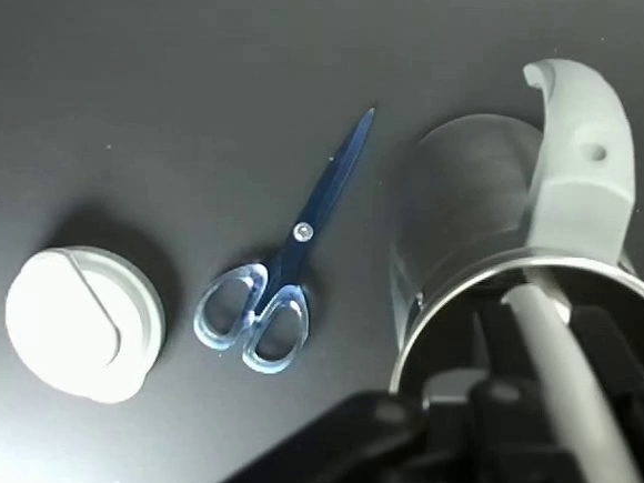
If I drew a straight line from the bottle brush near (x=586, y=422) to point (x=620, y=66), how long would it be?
0.32 metres

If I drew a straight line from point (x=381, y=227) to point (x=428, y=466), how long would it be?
0.33 metres

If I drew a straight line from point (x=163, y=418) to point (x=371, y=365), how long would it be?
0.13 metres

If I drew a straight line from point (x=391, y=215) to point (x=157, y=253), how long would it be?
0.13 metres

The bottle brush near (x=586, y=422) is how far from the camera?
0.13 metres

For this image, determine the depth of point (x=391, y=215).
0.44 metres

